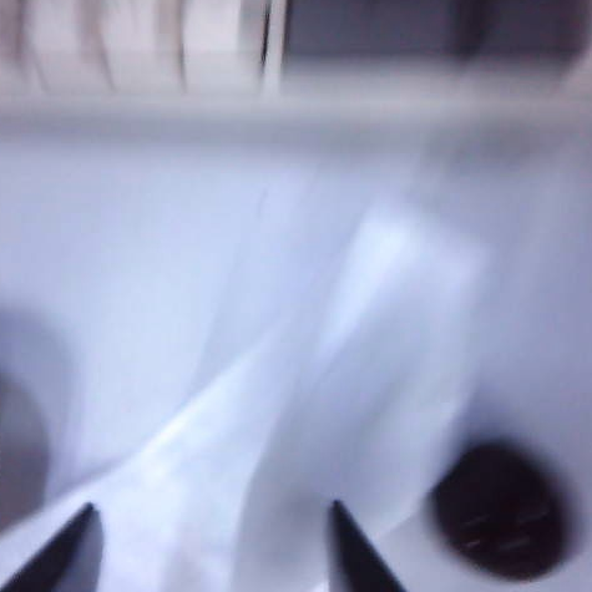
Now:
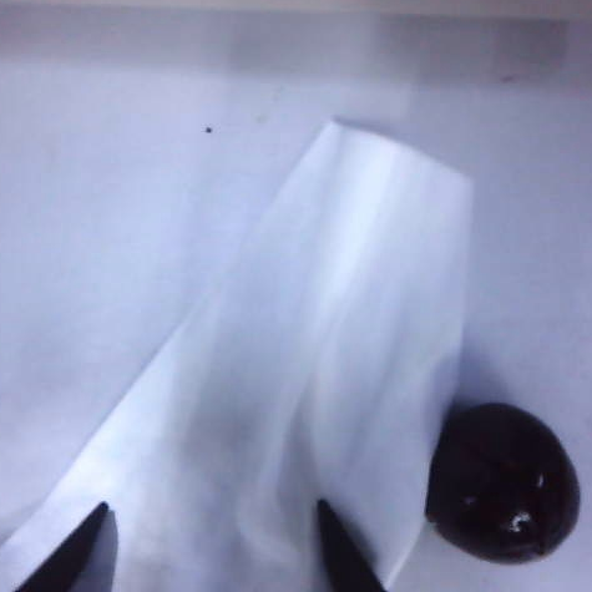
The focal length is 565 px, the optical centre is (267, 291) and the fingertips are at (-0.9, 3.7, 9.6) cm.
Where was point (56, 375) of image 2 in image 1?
[133, 395]
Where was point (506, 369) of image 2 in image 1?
[516, 411]
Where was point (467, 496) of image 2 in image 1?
[470, 520]
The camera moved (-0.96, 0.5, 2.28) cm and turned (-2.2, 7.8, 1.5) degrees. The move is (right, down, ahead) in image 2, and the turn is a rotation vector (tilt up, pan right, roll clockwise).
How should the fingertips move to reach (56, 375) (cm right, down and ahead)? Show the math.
Match in image 1: (133, 395)
Lens distortion: small
Corrected for the turn = (133, 395) rotated by (2.2, -7.8, -1.5) degrees = (52, 381)
Parallax in y = 381 - 375 = 6 px, too small to triangulate
Depth by eye ~ 12.8 cm
Right of the camera = (x - centre x) * depth / focal length = (56 - 267) * 12.8 / 565 = -4.8 cm
Down from the camera = (y - centre y) * depth / focal length = (375 - 291) * 12.8 / 565 = 1.9 cm
From the fingertips = (right, down, depth) - fingertips = (-4.8, 1.9, 12.8) - (-0.9, 3.7, 9.6) = (-3.9, -1.8, 3.2) cm
Is that point where the fingertips would close? no
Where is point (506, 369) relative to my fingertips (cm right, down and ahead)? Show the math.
Match in image 1: (516, 411)
Lens distortion: small
Corrected for the turn = (516, 411) rotated by (2.2, -7.8, -1.5) degrees = (430, 378)
Parallax in x = 430 - 506 = -76 px
Pixels from centre = 430 - 267 = 163 px
Depth = (focal length * move right - pixels from centre * move ahead) / parallax = (565 * (-0.96) - 163 * 2.28) / (-76) = (-542.4 - 371.64) / (-76) = -914.04 / (-76) = 12.0 cm
Right of the camera = (x - centre x) * depth / focal length = (506 - 267) * 12.0 / 565 = 5.1 cm
Down from the camera = (y - centre y) * depth / focal length = (369 - 291) * 12.0 / 565 = 1.7 cm
From the fingertips = (right, down, depth) - fingertips = (5.1, 1.7, 12.0) - (-0.9, 3.7, 9.6) = (6.0, -2.0, 2.4) cm
Is that point where the fingertips would close? no
